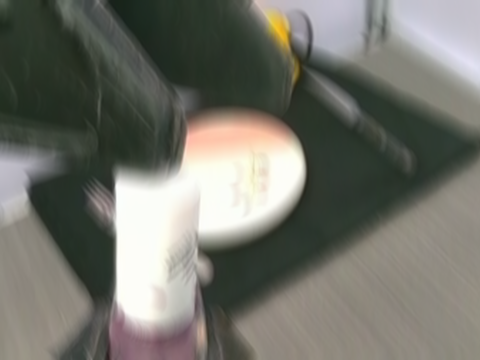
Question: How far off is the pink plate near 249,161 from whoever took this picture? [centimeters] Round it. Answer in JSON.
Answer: {"result_cm": 69}

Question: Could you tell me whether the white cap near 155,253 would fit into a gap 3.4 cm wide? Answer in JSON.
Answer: {"result": true}

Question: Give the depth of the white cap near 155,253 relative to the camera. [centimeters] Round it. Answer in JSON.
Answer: {"result_cm": 10}

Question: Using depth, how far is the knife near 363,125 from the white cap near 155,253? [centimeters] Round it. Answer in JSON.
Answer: {"result_cm": 65}

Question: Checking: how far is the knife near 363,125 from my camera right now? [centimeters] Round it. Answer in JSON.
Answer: {"result_cm": 68}

